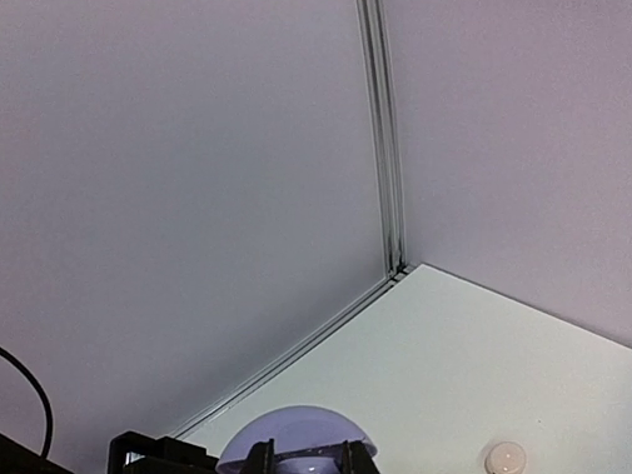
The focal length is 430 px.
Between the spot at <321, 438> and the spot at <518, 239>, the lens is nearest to the spot at <321, 438>.
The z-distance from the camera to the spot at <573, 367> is 21.1 inches.
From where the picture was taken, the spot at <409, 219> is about 31.7 inches away.
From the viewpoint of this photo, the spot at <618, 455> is 15.5 inches away.
